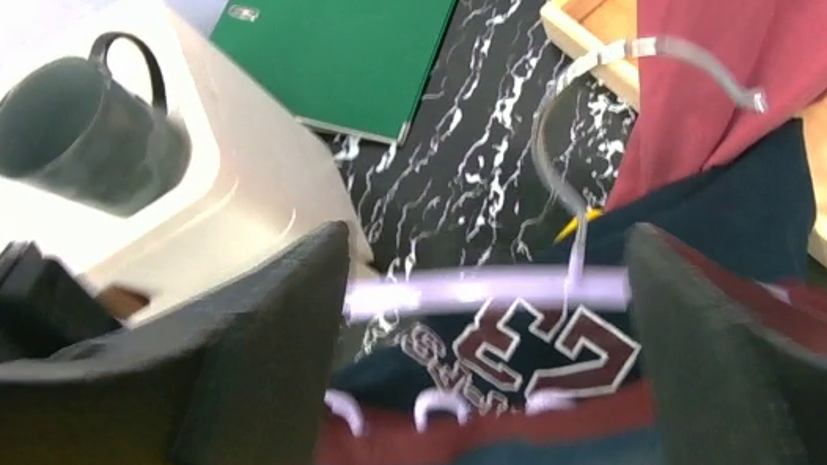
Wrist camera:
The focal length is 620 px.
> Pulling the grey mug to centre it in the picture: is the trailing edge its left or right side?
left
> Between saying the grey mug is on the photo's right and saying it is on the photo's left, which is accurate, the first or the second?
the second
